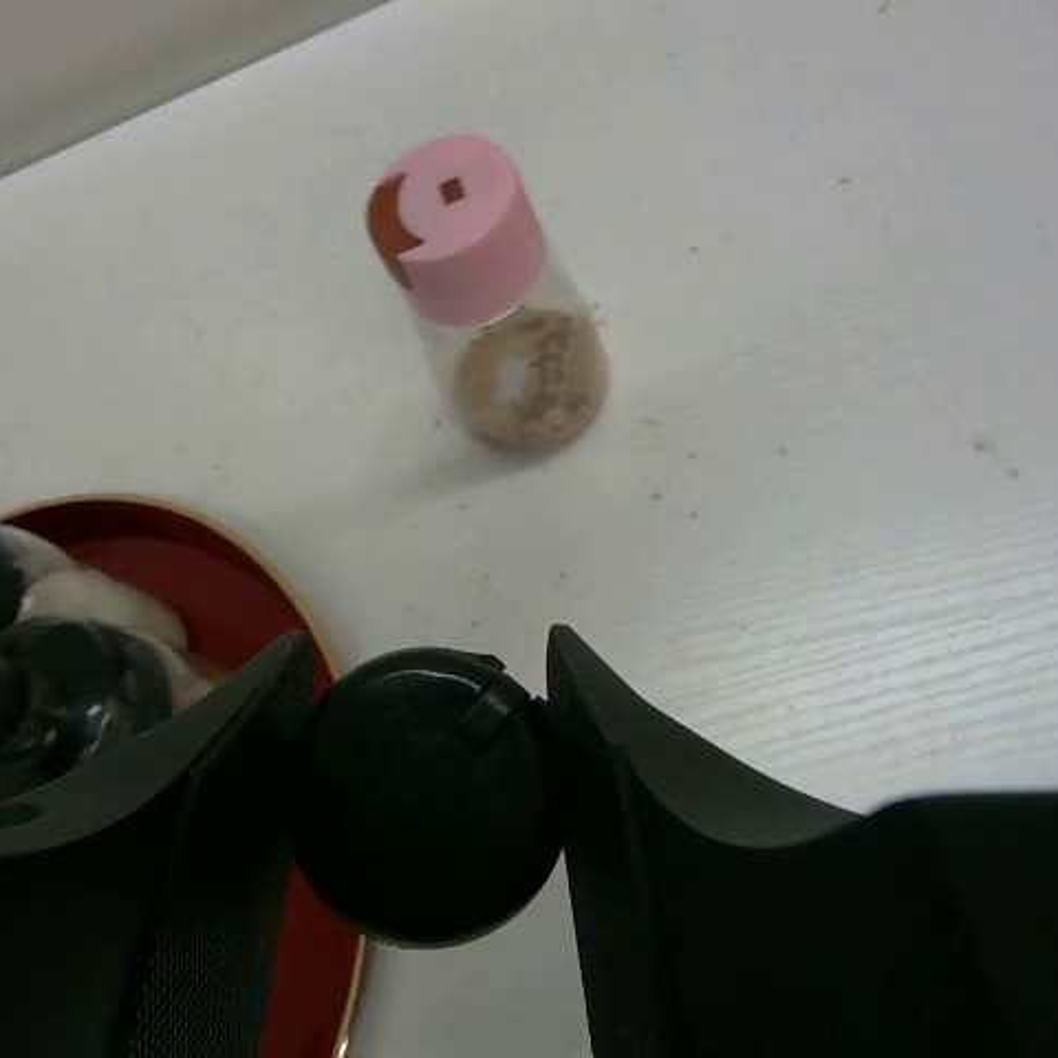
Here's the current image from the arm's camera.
### Before I do anything, I need to know how wide the pink-capped bottle near (510,336) is.
0.048 m

### Need to know how long the pink-capped bottle near (510,336) is before moving on.
0.116 m

### What gripper opening do I need for the black flip-cap bottle near (422,821)?
0.036 m

### Let me know the depth of the pink-capped bottle near (510,336).
0.274 m

### When you look at this picture and think about how far things are from the camera, which would you say is nearer, the round tray or the black flip-cap bottle near (422,821)?
The black flip-cap bottle

